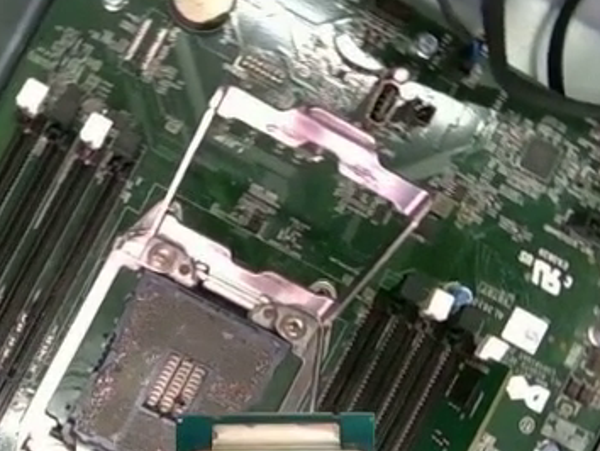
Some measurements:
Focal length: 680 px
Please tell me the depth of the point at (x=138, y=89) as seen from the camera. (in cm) 20.7
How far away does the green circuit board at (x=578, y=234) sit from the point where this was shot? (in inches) 9.2
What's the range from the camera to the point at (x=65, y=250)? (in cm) 20.3
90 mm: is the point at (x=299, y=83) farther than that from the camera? yes
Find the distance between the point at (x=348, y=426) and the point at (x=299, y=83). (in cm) 11.0
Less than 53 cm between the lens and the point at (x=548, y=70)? yes
